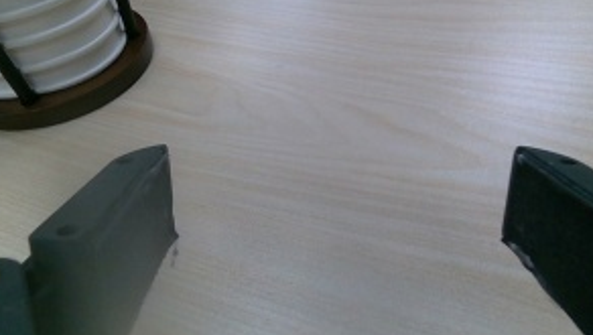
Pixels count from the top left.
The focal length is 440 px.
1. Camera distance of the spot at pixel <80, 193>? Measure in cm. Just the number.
7.7
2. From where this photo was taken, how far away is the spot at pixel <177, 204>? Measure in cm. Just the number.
17.5
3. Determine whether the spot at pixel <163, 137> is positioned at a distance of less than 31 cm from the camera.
yes
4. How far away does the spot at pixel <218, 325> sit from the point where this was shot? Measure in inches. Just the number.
5.6
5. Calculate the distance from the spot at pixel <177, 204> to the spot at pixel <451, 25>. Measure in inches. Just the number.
7.2
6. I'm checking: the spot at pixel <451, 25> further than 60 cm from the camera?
no
